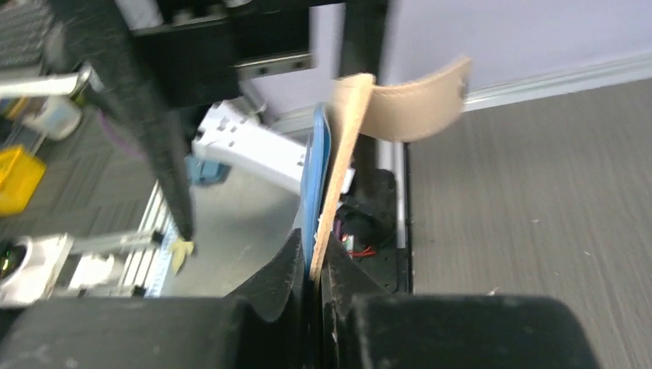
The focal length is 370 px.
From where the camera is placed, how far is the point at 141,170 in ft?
7.741

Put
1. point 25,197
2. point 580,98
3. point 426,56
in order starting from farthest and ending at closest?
point 25,197
point 426,56
point 580,98

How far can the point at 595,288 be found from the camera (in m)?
0.431

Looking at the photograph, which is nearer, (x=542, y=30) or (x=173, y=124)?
(x=173, y=124)

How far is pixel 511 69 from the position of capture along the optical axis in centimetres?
66.8

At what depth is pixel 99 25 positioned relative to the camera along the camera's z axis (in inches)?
4.98

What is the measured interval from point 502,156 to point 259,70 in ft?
1.589

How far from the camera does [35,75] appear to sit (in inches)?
20.06

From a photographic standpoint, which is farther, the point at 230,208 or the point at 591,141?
the point at 230,208

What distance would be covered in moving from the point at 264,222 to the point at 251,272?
96 millimetres

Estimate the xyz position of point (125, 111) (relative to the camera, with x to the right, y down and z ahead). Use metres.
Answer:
(-0.077, -0.028, 0.140)

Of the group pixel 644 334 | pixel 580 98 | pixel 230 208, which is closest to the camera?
pixel 644 334

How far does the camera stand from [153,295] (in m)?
0.685

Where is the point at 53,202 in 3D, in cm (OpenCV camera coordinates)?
(-199.1, 13.2, 260.1)

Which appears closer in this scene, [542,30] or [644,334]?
[644,334]

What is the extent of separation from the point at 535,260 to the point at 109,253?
2.674 feet

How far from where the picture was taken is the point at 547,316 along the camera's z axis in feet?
0.110

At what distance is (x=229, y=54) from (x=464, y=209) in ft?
1.506

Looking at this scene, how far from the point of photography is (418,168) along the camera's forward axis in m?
0.615

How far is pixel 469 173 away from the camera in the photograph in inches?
22.57

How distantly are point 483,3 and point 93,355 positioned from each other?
669mm

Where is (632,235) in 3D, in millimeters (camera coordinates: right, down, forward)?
(375, 63, 447)

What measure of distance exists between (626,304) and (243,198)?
1.997 feet
